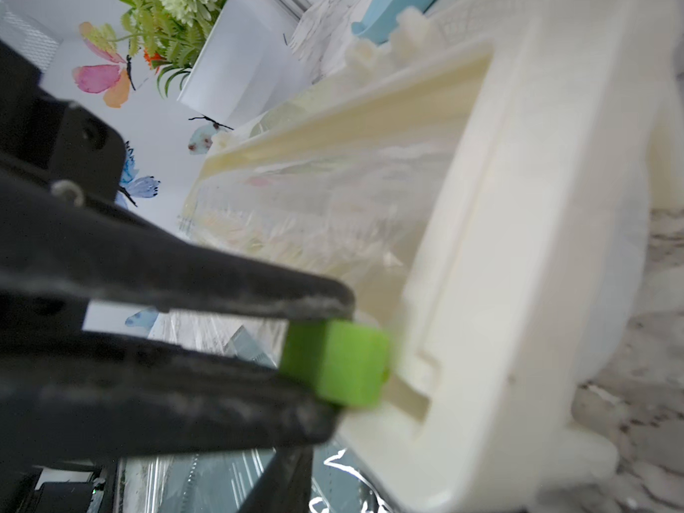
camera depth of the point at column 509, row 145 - 5.0 cm
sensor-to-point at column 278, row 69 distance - 37.2 cm
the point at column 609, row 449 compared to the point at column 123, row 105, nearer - The point at column 609, row 449
